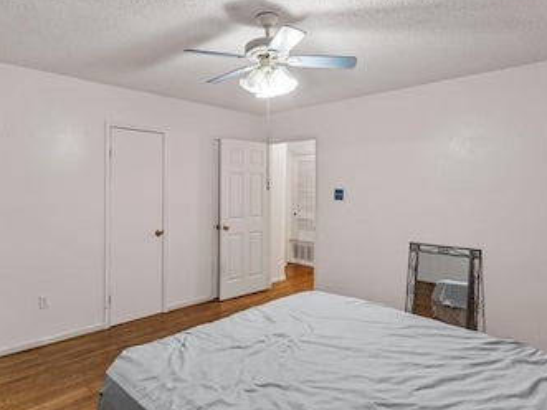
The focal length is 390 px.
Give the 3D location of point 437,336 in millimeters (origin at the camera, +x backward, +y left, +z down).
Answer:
(-2113, -833, 671)

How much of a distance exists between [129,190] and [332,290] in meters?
2.45

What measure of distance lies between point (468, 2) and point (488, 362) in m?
1.78

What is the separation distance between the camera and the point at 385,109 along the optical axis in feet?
13.0

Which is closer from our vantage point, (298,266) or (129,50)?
(129,50)

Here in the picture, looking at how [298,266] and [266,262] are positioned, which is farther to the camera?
[298,266]

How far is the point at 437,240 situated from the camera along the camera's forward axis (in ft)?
12.2

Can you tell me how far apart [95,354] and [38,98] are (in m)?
2.20

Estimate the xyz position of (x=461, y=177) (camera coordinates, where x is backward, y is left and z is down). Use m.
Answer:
(-3.54, -1.64, -0.25)

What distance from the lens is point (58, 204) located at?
335cm

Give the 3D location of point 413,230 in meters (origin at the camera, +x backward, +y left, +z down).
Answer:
(-3.83, -1.32, 0.23)

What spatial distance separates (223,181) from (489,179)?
2.72m

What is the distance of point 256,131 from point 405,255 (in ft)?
8.10

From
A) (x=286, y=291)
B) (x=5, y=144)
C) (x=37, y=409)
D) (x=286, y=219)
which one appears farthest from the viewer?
(x=286, y=219)

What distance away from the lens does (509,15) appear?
2.24 meters

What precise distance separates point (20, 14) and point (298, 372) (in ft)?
7.83

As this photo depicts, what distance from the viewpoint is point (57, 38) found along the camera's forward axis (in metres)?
2.45

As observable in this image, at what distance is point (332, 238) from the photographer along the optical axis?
4.44 metres

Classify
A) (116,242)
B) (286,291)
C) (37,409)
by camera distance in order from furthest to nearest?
(286,291), (116,242), (37,409)

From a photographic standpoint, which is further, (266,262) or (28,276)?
(266,262)

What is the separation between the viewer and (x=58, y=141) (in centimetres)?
331

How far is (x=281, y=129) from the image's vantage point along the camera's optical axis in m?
5.02

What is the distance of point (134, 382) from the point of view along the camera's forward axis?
5.09ft
